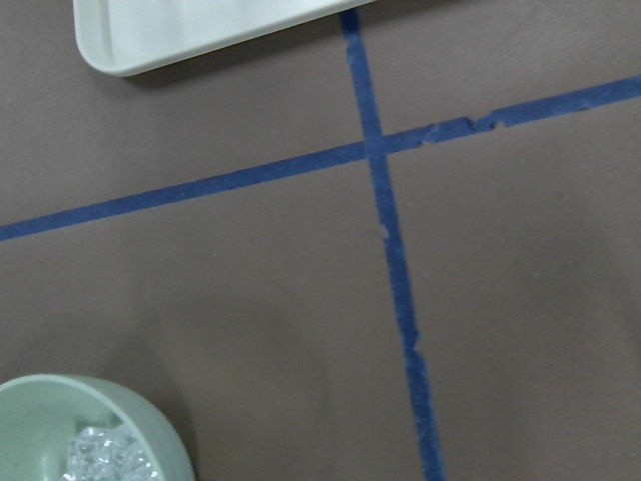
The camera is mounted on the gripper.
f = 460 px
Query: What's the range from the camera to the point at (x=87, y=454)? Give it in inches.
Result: Around 10 inches
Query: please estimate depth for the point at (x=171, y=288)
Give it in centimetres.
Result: Around 27 centimetres
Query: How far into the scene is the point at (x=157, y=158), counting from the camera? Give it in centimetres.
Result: Around 28 centimetres
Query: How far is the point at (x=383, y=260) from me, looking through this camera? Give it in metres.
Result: Around 0.24 metres
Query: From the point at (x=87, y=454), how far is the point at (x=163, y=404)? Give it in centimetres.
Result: Around 5 centimetres
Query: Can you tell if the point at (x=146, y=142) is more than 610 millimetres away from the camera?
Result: No
